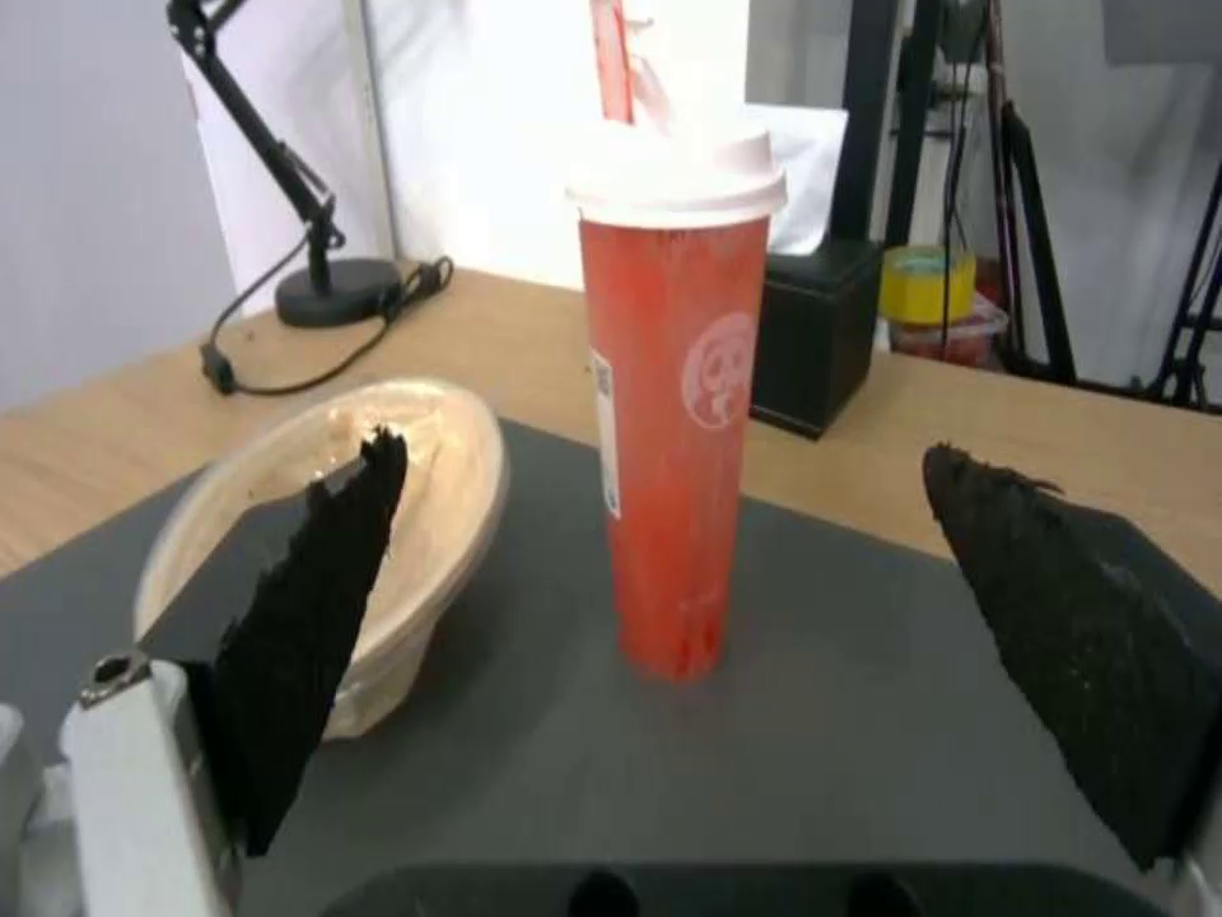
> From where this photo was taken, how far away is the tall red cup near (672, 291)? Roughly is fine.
It's roughly 9 inches from the lens.
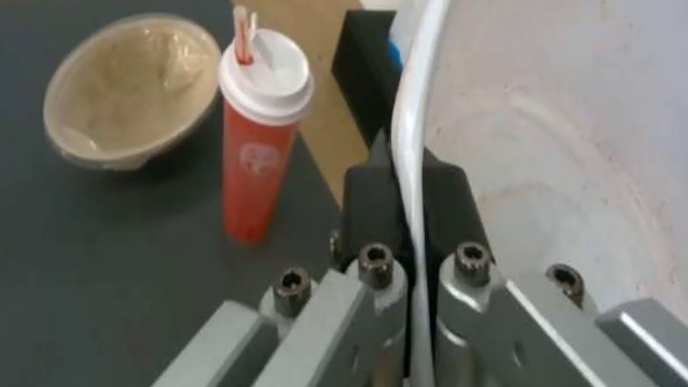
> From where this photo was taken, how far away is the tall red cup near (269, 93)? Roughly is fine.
It's roughly 15 inches from the lens.
